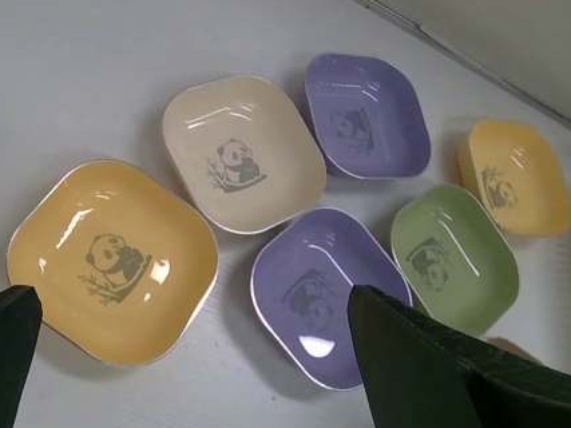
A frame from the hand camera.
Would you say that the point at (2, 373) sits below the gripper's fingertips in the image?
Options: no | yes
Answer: yes
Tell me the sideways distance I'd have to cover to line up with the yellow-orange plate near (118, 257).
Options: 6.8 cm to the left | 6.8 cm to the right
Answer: 6.8 cm to the left
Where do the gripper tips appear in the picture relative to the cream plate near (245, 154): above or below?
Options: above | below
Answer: below
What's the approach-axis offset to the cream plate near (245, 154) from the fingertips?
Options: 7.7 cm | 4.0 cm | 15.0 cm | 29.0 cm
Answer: 29.0 cm
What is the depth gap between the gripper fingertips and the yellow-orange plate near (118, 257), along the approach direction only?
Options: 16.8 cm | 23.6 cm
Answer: 16.8 cm
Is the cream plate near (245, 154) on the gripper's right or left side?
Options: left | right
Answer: right
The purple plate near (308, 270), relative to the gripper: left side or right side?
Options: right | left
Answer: right
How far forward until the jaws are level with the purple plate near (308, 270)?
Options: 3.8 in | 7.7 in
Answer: 7.7 in
